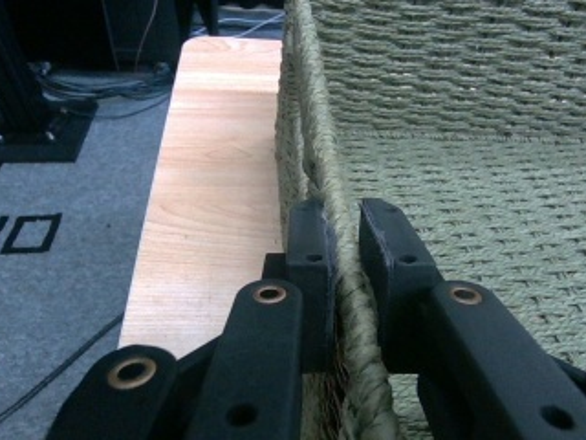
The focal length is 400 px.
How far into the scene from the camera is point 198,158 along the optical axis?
0.920 feet

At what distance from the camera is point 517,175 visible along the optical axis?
0.891ft

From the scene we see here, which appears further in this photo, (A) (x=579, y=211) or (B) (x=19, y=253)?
(B) (x=19, y=253)

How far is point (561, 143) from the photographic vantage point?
0.295 m

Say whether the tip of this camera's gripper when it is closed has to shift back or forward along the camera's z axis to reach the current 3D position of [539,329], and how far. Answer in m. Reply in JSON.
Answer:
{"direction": "forward", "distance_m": 0.082}

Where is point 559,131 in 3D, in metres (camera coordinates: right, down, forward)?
(0.202, -0.067, 0.293)

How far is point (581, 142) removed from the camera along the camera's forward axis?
29.9 centimetres

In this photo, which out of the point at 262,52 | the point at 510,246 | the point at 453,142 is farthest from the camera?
the point at 262,52

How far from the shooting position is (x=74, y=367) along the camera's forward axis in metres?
0.776

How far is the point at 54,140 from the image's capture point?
1.210m

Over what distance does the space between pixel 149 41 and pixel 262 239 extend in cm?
136.0

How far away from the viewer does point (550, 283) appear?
213 millimetres

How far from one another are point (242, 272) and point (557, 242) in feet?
0.619

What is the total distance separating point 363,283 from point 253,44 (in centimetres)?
37.5

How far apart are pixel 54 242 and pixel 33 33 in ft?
2.397

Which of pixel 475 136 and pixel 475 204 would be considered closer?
pixel 475 204

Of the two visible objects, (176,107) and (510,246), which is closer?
(510,246)

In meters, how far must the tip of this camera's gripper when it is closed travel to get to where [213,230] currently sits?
0.139

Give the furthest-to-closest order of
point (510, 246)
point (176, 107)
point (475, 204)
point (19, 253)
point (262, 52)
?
point (19, 253) > point (262, 52) > point (176, 107) > point (475, 204) > point (510, 246)

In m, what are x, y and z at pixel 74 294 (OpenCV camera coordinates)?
(-0.479, 0.163, 0.882)

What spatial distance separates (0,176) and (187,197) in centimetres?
113.0

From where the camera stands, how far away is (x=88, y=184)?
1.114 m

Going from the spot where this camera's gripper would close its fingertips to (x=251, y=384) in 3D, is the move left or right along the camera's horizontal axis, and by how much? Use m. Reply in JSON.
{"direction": "left", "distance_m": 0.019}

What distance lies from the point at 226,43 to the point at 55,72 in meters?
1.244

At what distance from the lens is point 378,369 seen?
0.235ft

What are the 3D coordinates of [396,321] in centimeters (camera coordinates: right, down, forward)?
(2.0, 2.0, 7.6)

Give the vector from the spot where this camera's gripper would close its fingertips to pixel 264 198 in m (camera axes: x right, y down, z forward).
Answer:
(-0.031, -0.021, 0.145)
